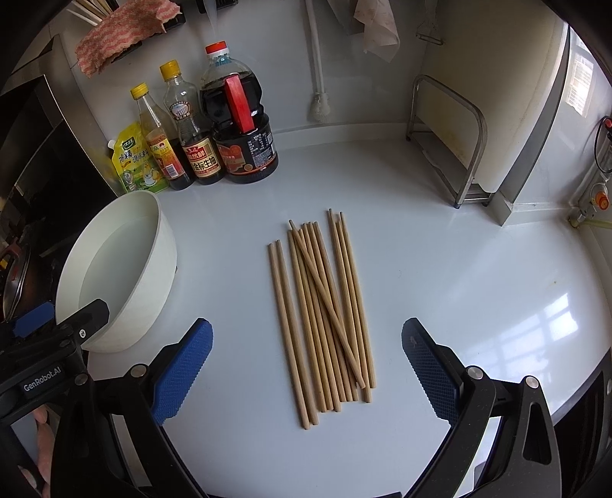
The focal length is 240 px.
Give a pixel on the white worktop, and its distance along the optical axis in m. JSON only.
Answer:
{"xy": [440, 307], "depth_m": 0.251}

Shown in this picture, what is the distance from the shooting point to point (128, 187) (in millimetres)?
422

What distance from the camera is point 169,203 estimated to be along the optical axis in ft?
1.371

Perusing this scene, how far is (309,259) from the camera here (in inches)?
11.57

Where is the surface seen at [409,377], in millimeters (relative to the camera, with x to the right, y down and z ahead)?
(110, 125, 215)

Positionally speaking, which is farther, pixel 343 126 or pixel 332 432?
pixel 343 126

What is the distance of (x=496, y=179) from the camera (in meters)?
0.228

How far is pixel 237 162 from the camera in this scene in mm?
363

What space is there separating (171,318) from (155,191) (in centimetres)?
33.0

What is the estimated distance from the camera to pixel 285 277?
0.294 m

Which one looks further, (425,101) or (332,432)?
(425,101)

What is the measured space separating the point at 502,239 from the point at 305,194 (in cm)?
34.2

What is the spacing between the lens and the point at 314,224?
13.04 inches

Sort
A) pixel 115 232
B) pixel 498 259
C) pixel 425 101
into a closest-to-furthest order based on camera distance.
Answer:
1. pixel 498 259
2. pixel 425 101
3. pixel 115 232

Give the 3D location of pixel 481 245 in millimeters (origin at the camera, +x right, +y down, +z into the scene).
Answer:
(264, -24, 285)

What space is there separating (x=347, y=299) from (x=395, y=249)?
9.8cm

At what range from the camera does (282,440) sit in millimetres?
195

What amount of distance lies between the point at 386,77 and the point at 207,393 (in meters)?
0.579
